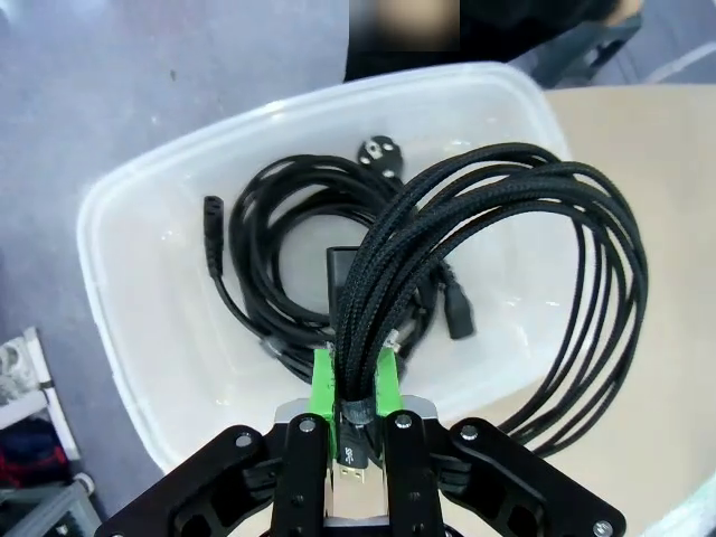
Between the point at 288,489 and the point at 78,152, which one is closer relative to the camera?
the point at 288,489

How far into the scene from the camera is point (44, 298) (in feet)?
3.710

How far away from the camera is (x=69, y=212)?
1142 mm

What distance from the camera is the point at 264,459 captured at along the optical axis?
0.098 metres

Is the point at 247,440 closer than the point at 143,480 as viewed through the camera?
Yes

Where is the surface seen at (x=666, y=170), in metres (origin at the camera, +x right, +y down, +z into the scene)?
(0.379, -0.127, 0.382)

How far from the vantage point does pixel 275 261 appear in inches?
12.58

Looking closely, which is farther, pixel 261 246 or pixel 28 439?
pixel 28 439

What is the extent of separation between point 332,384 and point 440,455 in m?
0.044

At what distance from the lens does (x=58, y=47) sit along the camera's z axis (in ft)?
3.682

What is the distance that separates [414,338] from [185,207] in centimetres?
21.6

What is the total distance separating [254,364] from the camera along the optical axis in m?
0.333

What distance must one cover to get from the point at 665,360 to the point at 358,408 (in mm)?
445

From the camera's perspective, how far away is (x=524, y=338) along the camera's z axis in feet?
1.160

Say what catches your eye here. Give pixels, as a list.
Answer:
- clear bin [133, 223]
- braided cable coil [525, 269]

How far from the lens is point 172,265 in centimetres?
32.5

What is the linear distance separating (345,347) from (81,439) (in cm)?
152.2

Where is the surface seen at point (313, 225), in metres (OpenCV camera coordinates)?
(-0.036, -0.041, 0.336)
